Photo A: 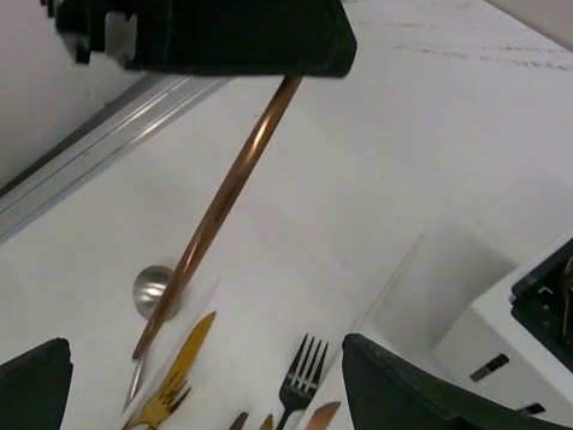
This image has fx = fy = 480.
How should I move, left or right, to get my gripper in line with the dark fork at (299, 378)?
Right
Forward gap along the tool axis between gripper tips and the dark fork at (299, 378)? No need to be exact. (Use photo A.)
Around 108 mm
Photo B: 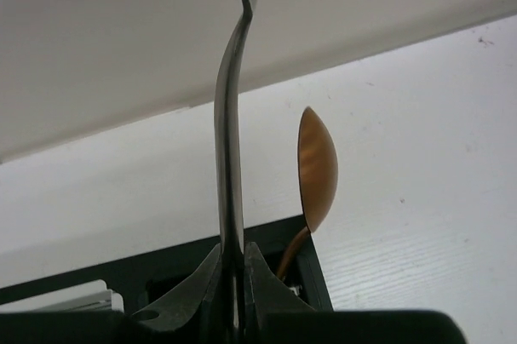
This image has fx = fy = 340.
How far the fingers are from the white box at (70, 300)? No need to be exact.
Around 91 mm
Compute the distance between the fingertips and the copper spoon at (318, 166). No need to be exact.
Around 52 mm
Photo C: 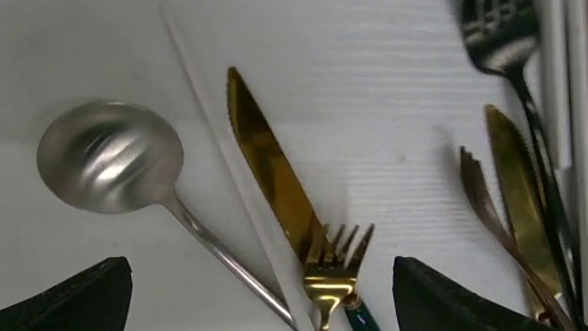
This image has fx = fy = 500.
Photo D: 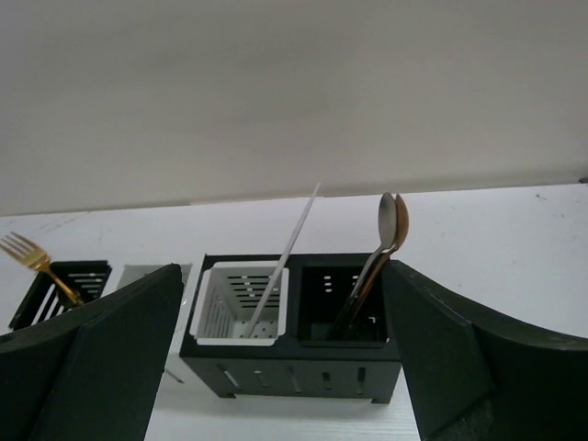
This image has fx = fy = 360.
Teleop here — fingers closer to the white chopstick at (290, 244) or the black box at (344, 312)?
The white chopstick
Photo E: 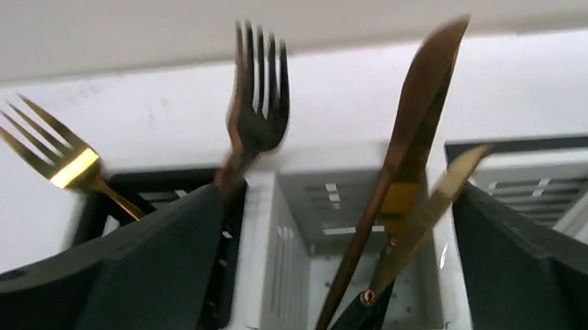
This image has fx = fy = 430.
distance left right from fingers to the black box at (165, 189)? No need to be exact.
Left 91 mm
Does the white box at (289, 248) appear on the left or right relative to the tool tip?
Left
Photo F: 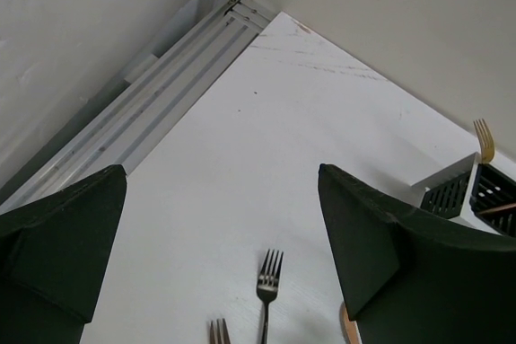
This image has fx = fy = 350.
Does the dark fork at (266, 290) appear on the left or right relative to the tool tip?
Right
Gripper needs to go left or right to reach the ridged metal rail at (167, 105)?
Left
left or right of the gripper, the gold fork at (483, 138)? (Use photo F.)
Right
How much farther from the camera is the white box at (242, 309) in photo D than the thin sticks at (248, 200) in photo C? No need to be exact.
221 mm
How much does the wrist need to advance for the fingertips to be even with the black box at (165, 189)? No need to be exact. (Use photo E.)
Around 42 mm
